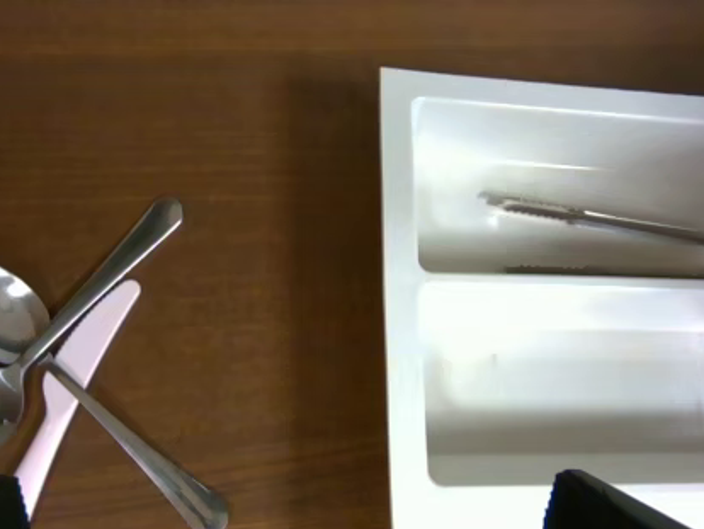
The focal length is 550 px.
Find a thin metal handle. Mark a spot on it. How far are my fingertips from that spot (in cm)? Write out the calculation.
Where the fingertips would meet: at (285, 503), depth ≈ 9.5 cm
Thin metal handle: at (199, 504), depth ≈ 28.4 cm
Ahead = object depth − fingertip depth = 28.4 − 9.5 = 18.9 cm
Right of the fingertips ≈ -4.6 cm
Down from the fingertips ≈ 6.7 cm
Distance = √(ahead² + right² + down²) = √(18.9² + (-4.6)² + 6.7²) = 20.6 cm
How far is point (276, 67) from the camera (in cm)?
34.6
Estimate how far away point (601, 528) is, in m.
0.080
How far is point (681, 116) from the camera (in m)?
0.309
